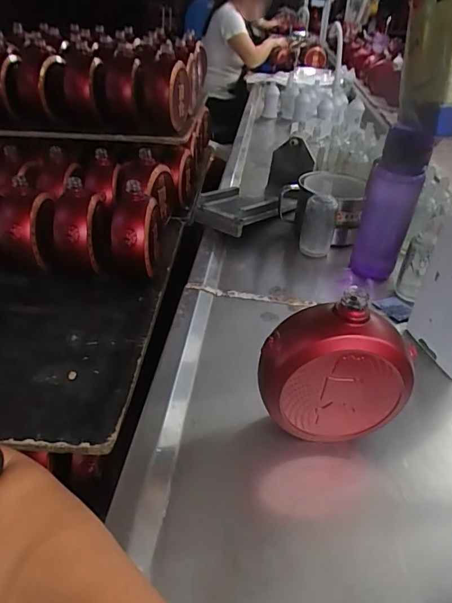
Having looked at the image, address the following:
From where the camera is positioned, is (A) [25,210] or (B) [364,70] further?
(B) [364,70]

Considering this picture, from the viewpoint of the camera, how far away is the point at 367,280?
73.4 centimetres

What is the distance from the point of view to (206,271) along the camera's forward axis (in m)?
0.687

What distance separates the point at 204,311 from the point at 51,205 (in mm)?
327

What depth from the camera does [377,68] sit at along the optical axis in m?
2.373

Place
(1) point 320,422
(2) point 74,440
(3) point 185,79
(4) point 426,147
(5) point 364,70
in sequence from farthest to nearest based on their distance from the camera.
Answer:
1. (5) point 364,70
2. (3) point 185,79
3. (4) point 426,147
4. (2) point 74,440
5. (1) point 320,422

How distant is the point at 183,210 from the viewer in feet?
3.373

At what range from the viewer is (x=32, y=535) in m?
0.236

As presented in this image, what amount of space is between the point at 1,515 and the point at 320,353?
9.99 inches

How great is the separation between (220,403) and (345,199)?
40.3cm

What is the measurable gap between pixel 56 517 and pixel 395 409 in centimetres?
30.1

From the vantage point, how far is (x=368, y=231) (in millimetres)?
716

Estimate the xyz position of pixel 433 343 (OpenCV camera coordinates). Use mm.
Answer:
(262, 53, 567)

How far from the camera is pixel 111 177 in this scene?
0.853 metres

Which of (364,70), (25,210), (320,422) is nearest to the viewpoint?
(320,422)

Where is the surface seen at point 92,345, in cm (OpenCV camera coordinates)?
(-18.4, 6.1, 62.1)

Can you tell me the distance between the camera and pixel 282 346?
0.398m

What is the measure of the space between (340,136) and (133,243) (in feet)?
2.170

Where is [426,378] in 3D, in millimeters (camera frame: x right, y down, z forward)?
(258, 99, 580)

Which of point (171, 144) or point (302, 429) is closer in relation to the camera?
point (302, 429)

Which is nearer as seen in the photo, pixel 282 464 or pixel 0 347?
pixel 282 464

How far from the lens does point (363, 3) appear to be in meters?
1.954

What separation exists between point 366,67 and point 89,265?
7.274ft
